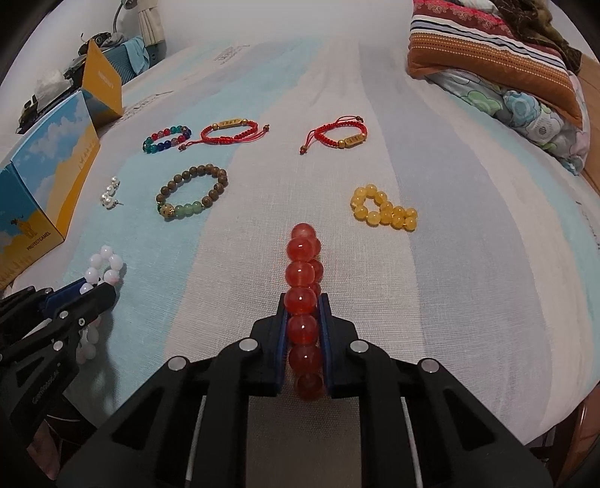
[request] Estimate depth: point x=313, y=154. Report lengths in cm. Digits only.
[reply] 20.5
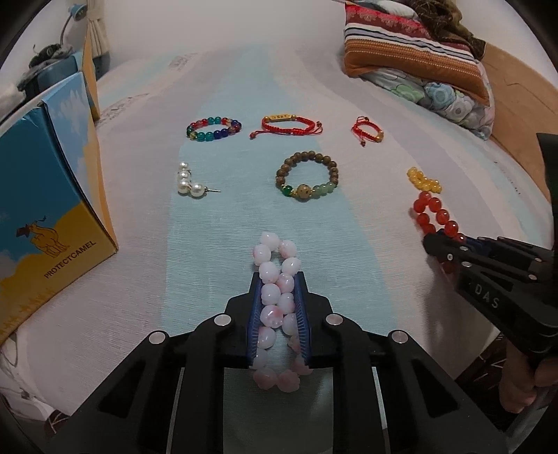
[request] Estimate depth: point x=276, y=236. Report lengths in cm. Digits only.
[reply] 13.6
